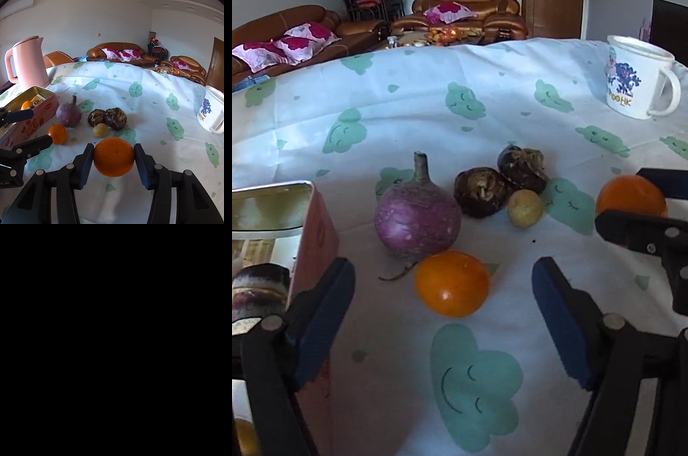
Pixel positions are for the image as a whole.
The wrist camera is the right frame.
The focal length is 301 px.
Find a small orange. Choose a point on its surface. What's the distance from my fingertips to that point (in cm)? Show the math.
Where the fingertips would meet: at (442, 262), depth ≈ 13.1 cm
Small orange: at (452, 283), depth ≈ 13.8 cm
Ahead = object depth - fingertip depth = 13.8 - 13.1 = 0.7 cm
Right of the fingertips ≈ 0.5 cm
Down from the fingertips ≈ 1.3 cm
Distance = √(ahead² + right² + down²) = √(0.7² + 0.5² + 1.3²) = 1.6 cm
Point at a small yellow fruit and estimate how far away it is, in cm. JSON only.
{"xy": [525, 208], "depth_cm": 19.0}
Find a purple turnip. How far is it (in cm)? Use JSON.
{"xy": [418, 219], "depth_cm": 16.1}
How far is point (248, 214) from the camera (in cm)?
18.8
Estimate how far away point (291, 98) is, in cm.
31.8
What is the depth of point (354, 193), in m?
0.239
